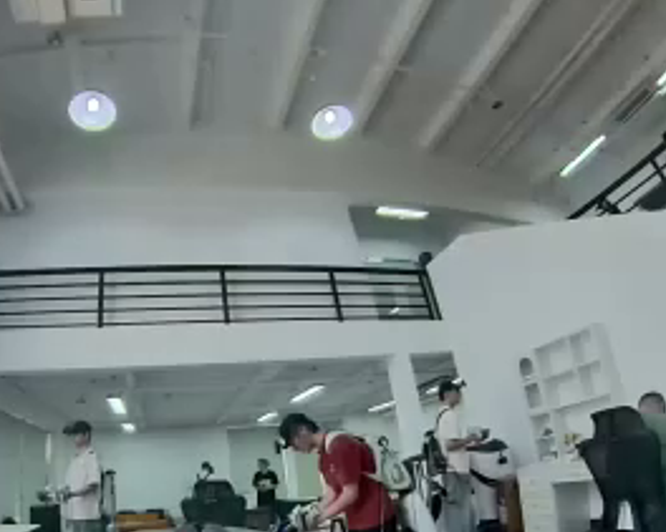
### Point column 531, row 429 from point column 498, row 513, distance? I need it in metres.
0.88

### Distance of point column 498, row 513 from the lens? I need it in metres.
3.32

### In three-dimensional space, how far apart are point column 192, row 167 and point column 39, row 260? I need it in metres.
2.35

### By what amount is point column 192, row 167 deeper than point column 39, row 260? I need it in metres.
1.35

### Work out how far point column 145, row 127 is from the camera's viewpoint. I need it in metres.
4.76

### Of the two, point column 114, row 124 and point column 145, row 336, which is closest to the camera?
point column 145, row 336

